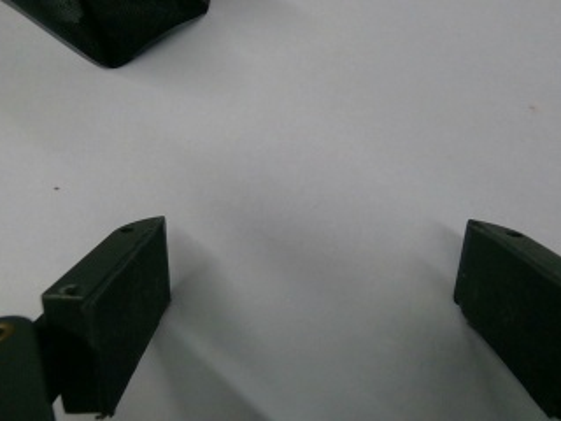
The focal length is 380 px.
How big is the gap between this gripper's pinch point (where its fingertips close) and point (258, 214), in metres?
0.015

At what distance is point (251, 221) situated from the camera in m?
0.113

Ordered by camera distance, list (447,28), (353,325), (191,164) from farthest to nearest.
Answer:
(447,28)
(191,164)
(353,325)

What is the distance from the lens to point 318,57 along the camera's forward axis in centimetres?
14.8

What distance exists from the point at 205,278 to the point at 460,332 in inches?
2.67

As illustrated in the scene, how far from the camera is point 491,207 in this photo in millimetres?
116

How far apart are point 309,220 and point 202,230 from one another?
3.2 centimetres

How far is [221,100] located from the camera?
0.136 metres

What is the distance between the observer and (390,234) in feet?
0.365

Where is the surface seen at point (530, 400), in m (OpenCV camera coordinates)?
(0.059, 0.045, 0.091)

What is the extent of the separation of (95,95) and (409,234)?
0.118m

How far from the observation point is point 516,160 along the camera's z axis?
0.124 metres

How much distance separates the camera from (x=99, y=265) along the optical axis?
0.064 metres

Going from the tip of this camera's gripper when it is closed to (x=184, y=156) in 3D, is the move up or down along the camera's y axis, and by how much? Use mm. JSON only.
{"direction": "up", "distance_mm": 24}

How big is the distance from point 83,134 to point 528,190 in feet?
0.479

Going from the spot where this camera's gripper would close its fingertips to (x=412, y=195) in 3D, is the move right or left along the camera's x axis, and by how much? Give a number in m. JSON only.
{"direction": "right", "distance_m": 0.034}

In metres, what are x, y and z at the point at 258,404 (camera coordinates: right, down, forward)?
(-0.005, 0.046, 0.089)

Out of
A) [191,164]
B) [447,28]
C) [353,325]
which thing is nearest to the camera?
[353,325]

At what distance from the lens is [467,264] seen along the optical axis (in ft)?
0.280

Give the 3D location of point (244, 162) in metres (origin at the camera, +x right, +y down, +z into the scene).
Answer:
(-0.012, -0.016, 0.123)

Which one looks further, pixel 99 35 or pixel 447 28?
pixel 447 28

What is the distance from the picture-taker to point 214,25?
157mm

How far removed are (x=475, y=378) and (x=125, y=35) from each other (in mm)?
154

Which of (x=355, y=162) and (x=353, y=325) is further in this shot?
(x=355, y=162)

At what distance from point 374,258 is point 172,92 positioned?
0.302 feet

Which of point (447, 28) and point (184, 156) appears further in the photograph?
point (447, 28)

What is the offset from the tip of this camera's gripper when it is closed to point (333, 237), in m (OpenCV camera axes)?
(0.008, 0.001, -0.002)
